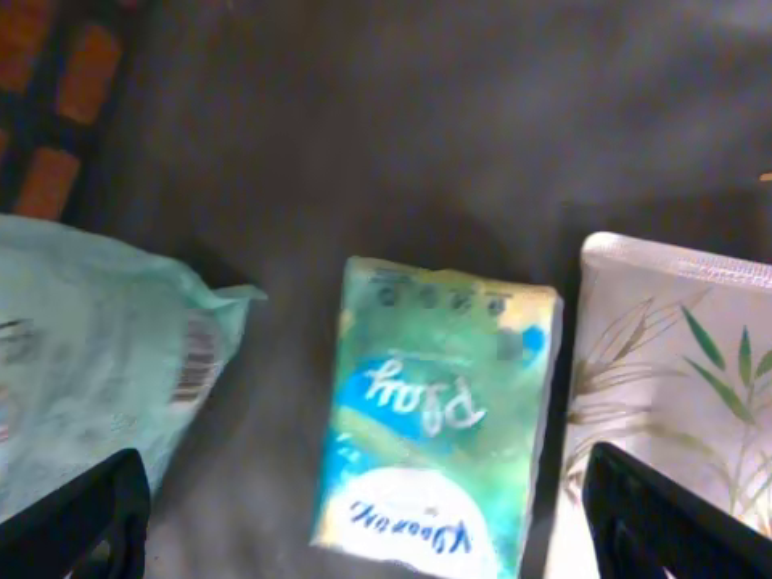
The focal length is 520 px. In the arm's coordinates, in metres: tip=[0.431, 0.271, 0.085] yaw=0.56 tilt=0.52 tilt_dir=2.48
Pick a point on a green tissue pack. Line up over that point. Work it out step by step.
Green tissue pack: at (441, 420)
Spot straight below the gripper: (388, 438)
Gap right in the picture ≈ 0.012 m
Gap up in the picture ≈ 0.004 m
Picture right, in the arm's axes = (cos(yaw), sin(yaw)) = (cos(0.56), sin(0.56)) = (0.847, 0.531)
Picture up, in the arm's axes = (-sin(yaw), cos(yaw)) = (-0.531, 0.847)
Move = gap right * picture right + gap up * picture up = 0.012 * (0.847, 0.531) + 0.004 * (-0.531, 0.847) = (0.008, 0.010) m
New position = tip + move = (0.431, 0.271) + (0.008, 0.010) = (0.439, 0.281) m
Length of the move = sqrt(0.008^2 + 0.010^2) = 0.013 m
Lined up to begin with (within 0.02 m)? 0.013 < 0.02, so yes
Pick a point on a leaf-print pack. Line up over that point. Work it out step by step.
Leaf-print pack: at (705, 401)
Spot straight below the gripper: (388, 438)
Gap right in the picture ≈ 0.070 m
Gap up in the picture ≈ 0.010 m
Picture right, in the arm's axes = (cos(yaw), sin(yaw)) = (cos(0.56), sin(0.56)) = (0.847, 0.531)
Picture up, in the arm's axes = (-sin(yaw), cos(yaw)) = (-0.531, 0.847)
Move = gap right * picture right + gap up * picture up = 0.070 * (0.847, 0.531) + 0.010 * (-0.531, 0.847) = (0.054, 0.046) m
New position = tip + move = (0.431, 0.271) + (0.054, 0.046) = (0.485, 0.317) m
Length of the move = sqrt(0.054^2 + 0.046^2) = 0.071 m
Lined up to begin with (within 0.02 m)? 0.071 >= 0.02, so no
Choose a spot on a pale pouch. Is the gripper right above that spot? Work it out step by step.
Pale pouch: at (63, 386)
Spot straight below the gripper: (388, 438)
Gap right in the picture ≈ -0.072 m
Gap up in the picture ≈ 0.012 m
Picture right, in the arm's axes = (cos(yaw), sin(yaw)) = (cos(0.56), sin(0.56)) = (0.847, 0.531)
Picture up, in the arm's axes = (-sin(yaw), cos(yaw)) = (-0.531, 0.847)
Move = gap right * picture right + gap up * picture up = -0.072 * (0.847, 0.531) + 0.012 * (-0.531, 0.847) = (-0.067, -0.028) m
New position = tip + move = (0.431, 0.271) + (-0.067, -0.028) = (0.364, 0.243) m
Length of the move = sqrt((-0.067)^2 + (-0.028)^2) = 0.073 m
Lined up (within 0.02 m)? 0.073 >= 0.02, so no
